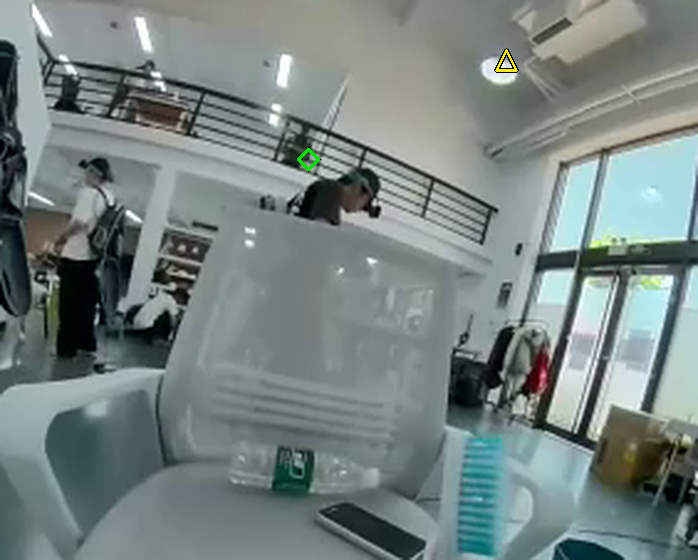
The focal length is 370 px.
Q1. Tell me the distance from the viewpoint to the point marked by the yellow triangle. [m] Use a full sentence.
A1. Looking through the camera, the point marked by the yellow triangle is about 4.72 metres away.

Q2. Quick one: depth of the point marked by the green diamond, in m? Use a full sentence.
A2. Seen from the camera, the point marked by the green diamond lies at a depth of 5.80 metres.

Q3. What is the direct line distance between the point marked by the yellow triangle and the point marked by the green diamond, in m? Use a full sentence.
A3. The direct distance between the point marked by the yellow triangle and the point marked by the green diamond works out to 3.04 metres.

